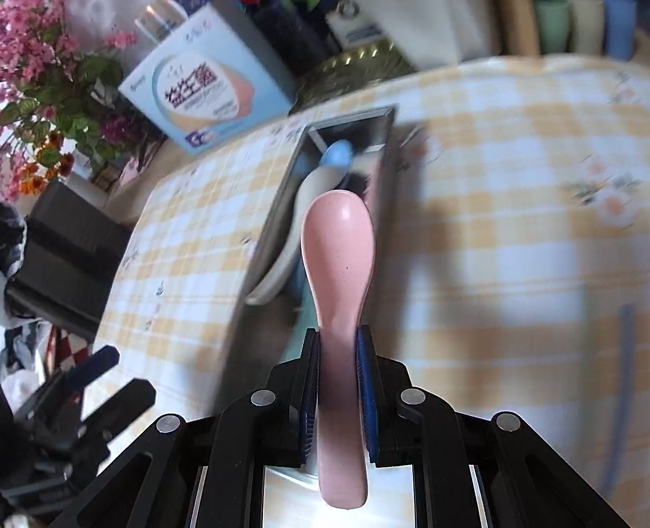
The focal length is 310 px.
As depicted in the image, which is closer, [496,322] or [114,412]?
[114,412]

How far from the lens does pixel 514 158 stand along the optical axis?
0.20 metres

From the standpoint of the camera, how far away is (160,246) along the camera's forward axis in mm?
415

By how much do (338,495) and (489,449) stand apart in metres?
0.06

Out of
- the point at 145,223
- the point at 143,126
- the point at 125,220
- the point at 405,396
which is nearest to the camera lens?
the point at 405,396

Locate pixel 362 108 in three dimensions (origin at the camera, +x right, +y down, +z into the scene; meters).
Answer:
(0.042, -0.182, 0.327)

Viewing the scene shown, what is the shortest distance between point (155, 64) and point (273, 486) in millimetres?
595

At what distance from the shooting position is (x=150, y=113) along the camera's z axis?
0.48m

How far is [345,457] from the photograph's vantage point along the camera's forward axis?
90 millimetres

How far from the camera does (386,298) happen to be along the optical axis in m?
0.21

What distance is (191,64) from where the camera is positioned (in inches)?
15.28

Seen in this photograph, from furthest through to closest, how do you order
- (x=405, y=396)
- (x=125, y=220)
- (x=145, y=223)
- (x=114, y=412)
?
(x=125, y=220) → (x=145, y=223) → (x=114, y=412) → (x=405, y=396)

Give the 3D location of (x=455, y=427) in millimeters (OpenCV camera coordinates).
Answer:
(32, 40, 63)

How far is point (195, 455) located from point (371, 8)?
1.272 ft

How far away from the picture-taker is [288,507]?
0.540ft

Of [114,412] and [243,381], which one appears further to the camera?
[243,381]

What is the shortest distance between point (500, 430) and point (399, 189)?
21.5cm

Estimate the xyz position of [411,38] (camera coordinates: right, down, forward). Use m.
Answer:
(0.095, -0.257, 0.270)

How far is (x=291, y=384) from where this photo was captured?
8.9 cm

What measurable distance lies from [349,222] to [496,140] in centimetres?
17.6

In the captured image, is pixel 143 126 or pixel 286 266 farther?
pixel 143 126

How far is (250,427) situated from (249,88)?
504 millimetres

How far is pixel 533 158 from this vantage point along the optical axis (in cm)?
19.6
